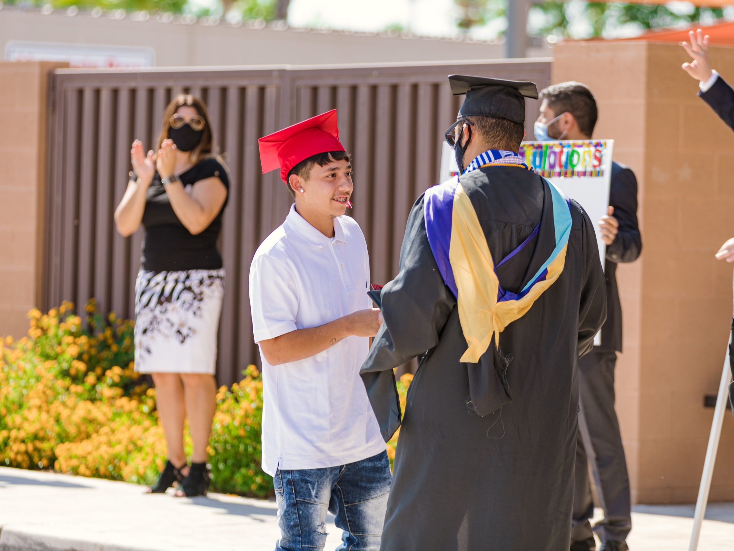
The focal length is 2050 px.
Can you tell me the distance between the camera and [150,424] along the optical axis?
13833 millimetres

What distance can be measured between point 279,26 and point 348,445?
82.6 feet

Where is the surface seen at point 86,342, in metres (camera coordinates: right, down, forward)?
(-2.06, 0.50, 15.09)

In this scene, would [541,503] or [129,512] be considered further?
[129,512]

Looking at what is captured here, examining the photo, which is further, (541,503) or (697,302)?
(697,302)

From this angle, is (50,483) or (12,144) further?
(12,144)

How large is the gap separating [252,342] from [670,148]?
12.6ft

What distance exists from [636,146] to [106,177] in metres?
5.07

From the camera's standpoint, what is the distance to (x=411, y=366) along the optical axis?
13.9 m

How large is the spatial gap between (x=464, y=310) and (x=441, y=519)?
0.59 m

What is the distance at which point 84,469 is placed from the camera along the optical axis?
42.8ft

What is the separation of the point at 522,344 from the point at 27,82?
10751 millimetres

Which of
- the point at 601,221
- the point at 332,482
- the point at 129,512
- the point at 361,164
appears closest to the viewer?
the point at 332,482

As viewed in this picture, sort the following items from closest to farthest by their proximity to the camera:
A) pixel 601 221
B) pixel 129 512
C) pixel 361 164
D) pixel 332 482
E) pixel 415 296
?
pixel 415 296
pixel 332 482
pixel 601 221
pixel 129 512
pixel 361 164

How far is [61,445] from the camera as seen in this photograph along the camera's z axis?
13374 millimetres

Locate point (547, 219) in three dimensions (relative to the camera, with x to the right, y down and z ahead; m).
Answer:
(0.52, -0.16, 5.89)

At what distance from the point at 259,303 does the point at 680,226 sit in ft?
19.2

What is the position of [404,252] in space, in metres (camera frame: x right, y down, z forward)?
(0.11, -0.07, 5.91)

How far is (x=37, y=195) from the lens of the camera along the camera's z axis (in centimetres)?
1593

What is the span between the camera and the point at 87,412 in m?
13.9

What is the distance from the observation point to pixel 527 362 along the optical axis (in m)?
5.81

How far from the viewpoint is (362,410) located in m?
7.12

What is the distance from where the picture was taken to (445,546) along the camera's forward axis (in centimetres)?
570
